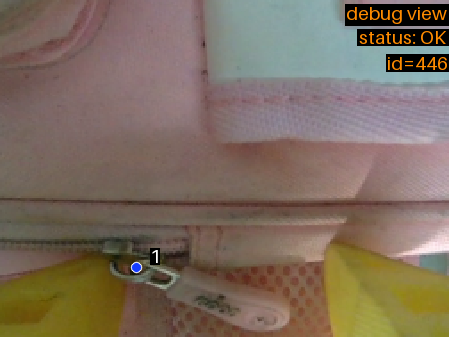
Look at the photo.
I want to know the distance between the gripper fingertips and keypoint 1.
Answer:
around 2.3 cm
